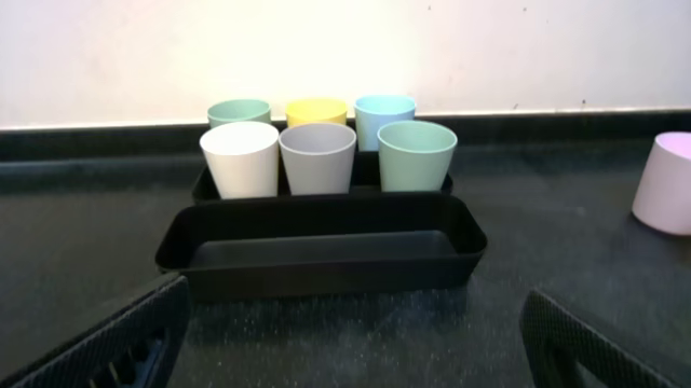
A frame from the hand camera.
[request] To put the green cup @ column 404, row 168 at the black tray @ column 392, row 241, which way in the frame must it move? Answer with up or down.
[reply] down
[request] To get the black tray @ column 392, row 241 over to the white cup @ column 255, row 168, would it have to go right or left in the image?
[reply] left
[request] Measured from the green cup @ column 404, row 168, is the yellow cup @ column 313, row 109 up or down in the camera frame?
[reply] up
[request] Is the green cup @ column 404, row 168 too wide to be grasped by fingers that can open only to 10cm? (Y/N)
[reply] N
